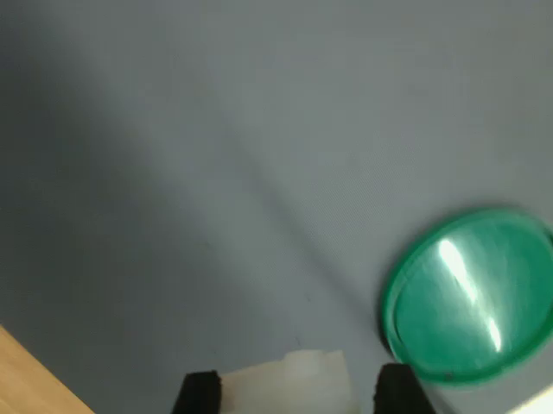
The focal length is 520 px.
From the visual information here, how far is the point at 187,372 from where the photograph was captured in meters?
0.221

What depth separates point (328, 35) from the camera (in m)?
0.187

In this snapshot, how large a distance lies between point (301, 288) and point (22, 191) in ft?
0.365

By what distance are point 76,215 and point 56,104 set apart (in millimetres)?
39

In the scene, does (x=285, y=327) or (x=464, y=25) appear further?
(x=285, y=327)

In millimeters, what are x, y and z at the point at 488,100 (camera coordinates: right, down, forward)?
(83, -42, 208)

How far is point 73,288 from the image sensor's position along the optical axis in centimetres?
19.9

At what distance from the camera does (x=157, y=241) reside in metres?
0.199

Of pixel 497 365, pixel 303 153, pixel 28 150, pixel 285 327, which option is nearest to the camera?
pixel 28 150

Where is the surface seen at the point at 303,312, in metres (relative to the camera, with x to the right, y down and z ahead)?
(0.011, 0.045, 0.223)

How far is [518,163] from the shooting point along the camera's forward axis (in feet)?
0.723

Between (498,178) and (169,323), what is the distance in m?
0.148

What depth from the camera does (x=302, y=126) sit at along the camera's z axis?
0.196m

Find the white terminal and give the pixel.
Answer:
(290, 379)

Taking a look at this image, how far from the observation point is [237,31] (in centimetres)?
18.1

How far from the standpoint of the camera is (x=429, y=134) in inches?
8.18

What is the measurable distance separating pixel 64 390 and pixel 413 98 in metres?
0.179

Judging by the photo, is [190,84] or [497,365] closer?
[190,84]
